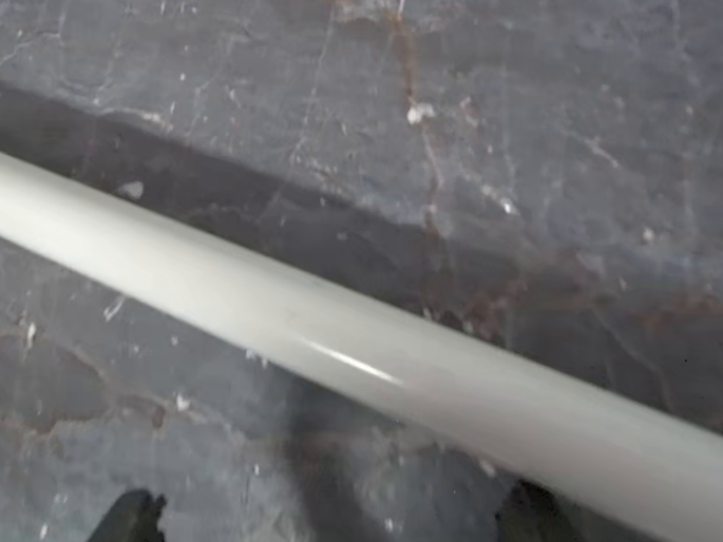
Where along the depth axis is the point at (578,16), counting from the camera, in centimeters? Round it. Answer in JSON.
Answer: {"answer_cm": 11}
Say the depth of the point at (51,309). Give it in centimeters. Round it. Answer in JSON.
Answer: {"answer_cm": 14}
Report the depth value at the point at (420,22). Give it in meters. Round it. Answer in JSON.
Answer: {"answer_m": 0.12}
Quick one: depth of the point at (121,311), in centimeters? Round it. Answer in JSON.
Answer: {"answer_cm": 14}
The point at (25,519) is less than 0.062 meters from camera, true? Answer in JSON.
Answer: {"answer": false}
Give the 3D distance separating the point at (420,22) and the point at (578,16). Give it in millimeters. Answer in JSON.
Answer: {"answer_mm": 26}
